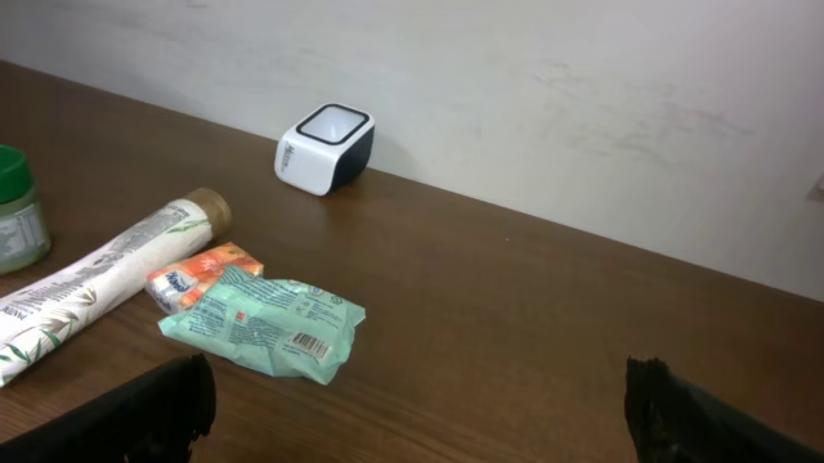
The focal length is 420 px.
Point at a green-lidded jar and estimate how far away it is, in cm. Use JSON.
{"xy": [23, 236], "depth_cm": 31.9}
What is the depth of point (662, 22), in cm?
46.3
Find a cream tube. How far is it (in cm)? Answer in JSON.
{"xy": [46, 310], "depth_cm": 26.7}
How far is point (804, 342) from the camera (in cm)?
45.6
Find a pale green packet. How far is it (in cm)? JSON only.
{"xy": [273, 323], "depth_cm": 29.0}
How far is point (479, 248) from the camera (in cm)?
49.8
